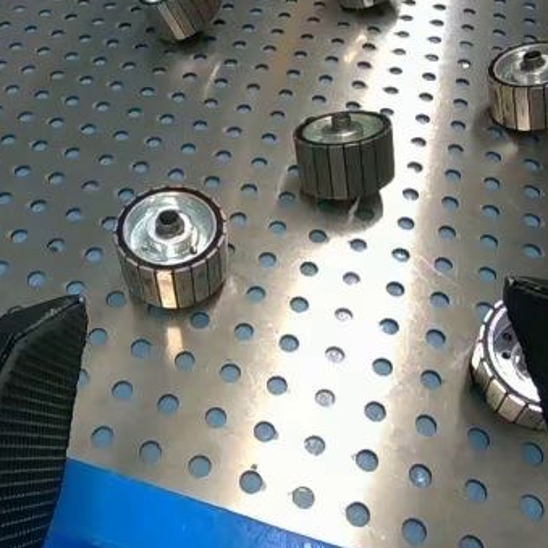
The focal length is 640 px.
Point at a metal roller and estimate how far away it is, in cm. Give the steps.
Pixel: (172, 231)
Edge pixels: (171, 188), (171, 307)
Size in pixels = 307 − 188 = 119 px
True size ≈ 4.1 cm
Distance from the camera = focal length × true size / size in pixels = 640 × 4.1 / 119 = 22.1 cm
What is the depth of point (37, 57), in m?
0.305
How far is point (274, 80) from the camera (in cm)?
29.3
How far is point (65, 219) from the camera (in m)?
0.242
